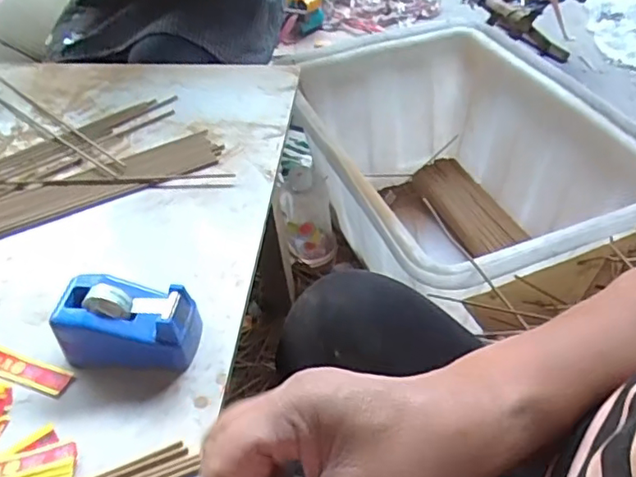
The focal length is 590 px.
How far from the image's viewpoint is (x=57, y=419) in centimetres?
42.8

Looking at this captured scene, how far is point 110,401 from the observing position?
0.43m

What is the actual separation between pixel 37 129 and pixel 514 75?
75.3 centimetres

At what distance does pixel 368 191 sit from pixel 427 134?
0.45 metres

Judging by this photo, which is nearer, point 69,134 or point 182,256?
point 182,256

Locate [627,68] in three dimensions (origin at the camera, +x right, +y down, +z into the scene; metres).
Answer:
(0.800, -0.440, 1.493)

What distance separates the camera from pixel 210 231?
1.867ft

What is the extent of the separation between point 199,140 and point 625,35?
4.637ft

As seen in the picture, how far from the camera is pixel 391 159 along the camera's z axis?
118.7 centimetres

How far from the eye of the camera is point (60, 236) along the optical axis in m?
0.57

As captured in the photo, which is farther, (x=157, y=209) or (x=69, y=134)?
(x=69, y=134)

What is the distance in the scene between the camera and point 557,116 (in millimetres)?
978

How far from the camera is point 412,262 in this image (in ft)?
2.19

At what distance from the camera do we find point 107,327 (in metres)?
0.43

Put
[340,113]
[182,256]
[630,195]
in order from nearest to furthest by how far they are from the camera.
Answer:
[182,256] < [630,195] < [340,113]

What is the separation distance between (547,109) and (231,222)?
65.7 centimetres

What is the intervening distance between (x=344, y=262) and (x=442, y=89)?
378 mm

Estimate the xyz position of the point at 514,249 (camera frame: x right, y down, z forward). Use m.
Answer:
(0.226, 0.012, 0.677)

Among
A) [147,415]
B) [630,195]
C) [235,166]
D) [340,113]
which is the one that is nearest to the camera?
[147,415]

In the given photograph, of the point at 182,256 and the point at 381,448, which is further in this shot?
the point at 182,256

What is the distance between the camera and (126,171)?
618mm

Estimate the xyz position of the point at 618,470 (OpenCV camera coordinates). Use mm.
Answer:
(99, 76, 196)

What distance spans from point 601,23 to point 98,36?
1387 mm
